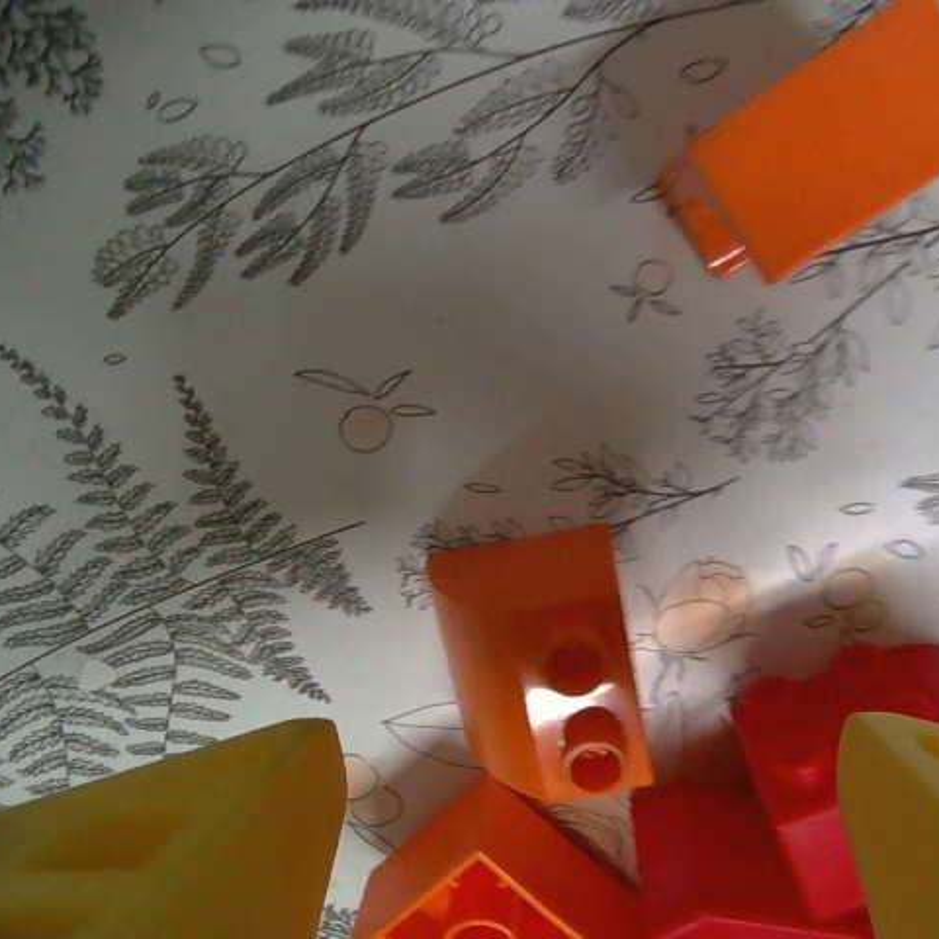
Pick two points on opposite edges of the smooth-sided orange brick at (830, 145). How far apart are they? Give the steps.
True span ≈ 1.9 cm
Edge pixels: (785, 77), (877, 215)
Span in pixels = √((877 - 785)² + (215 - 77)²) = 166 px
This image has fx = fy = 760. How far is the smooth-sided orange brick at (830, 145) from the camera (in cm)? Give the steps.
Depth = focal length × true span / span in pixels = 760 × 1.9 / 166 = 8.7 cm
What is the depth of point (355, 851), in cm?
14.6
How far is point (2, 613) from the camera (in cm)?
13.1
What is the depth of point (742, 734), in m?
0.133
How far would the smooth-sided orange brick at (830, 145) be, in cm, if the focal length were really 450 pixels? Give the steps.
Depth = focal length × true span / span in pixels = 450 × 1.9 / 166 = 5.2 cm
